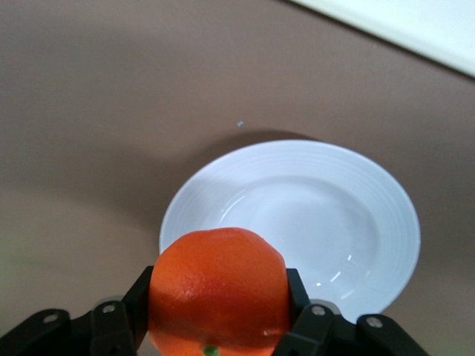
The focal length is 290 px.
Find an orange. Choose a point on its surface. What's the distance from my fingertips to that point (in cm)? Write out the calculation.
Where the fingertips would meet: pixel (221, 289), depth: about 16.4 cm
Orange: pixel (218, 294), depth: about 11.4 cm
Ahead = object depth - fingertip depth = 11.4 - 16.4 = -5.0 cm
Right of the fingertips: about 0.2 cm
Down from the fingertips: about -1.7 cm
Distance = sqrt(ahead^2 + right^2 + down^2) = sqrt((-5.0)^2 + 0.2^2 + (-1.7)^2) = 5.3 cm
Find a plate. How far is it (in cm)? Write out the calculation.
Location: (340, 220)
Edges: (191, 177), (416, 260)
Apparent size = sqrt((416 - 191)^2 + (260 - 177)^2) = 240 px
Actual size: about 20.9 cm
Depth = focal length * actual size / apparent size = 290 * 20.9 / 240 = 25.3 cm
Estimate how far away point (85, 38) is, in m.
0.209
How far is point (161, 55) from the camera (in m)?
0.211
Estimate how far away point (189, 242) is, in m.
0.134
